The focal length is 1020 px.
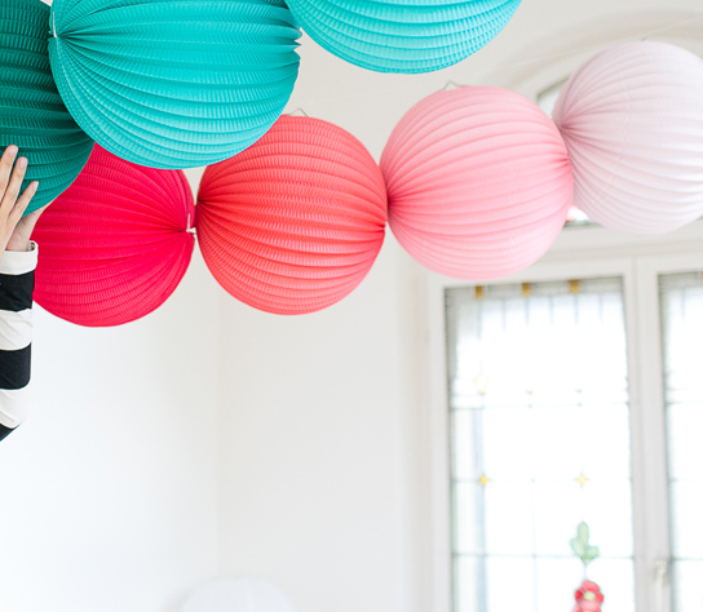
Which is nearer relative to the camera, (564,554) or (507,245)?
(507,245)

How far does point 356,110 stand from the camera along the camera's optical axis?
3.61 m

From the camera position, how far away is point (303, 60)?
3760 mm

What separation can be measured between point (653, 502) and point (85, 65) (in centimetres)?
242

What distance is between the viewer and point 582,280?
11.1 ft

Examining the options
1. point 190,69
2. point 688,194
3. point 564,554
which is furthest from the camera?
point 564,554

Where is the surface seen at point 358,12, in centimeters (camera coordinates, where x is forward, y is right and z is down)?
(132, 1, -38)

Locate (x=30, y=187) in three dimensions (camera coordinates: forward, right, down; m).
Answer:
(1.50, -0.46, -0.17)

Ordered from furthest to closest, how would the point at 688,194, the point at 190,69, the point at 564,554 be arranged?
the point at 564,554, the point at 688,194, the point at 190,69

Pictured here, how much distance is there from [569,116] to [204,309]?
2.15 m

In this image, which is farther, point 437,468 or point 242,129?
point 437,468

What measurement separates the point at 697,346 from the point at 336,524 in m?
1.34

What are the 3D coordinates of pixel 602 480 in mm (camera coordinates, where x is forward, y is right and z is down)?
(3285, 819, 571)

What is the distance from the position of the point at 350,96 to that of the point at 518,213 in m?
2.03

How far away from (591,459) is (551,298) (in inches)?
21.6

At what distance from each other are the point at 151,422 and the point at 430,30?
7.55 ft

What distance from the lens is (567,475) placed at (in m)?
3.33

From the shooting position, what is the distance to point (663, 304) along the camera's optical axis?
326cm

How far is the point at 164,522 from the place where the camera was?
11.2ft

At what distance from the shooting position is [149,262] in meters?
1.78

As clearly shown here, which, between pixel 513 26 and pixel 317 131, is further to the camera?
pixel 513 26

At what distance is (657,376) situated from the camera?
322 centimetres

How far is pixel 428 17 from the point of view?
132 centimetres
